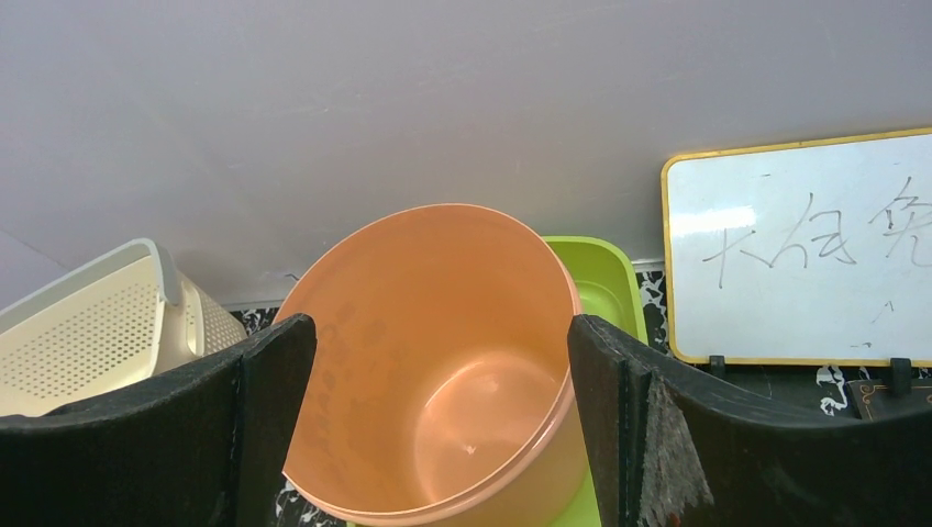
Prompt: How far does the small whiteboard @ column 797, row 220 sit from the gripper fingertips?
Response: about 17.5 in

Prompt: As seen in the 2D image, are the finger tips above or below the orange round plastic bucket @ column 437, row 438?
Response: above

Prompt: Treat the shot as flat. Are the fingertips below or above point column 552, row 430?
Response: above

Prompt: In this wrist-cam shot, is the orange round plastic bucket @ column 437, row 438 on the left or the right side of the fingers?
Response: left

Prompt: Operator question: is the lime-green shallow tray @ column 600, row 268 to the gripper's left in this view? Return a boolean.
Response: false

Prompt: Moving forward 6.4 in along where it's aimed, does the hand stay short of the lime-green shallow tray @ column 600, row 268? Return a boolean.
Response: true

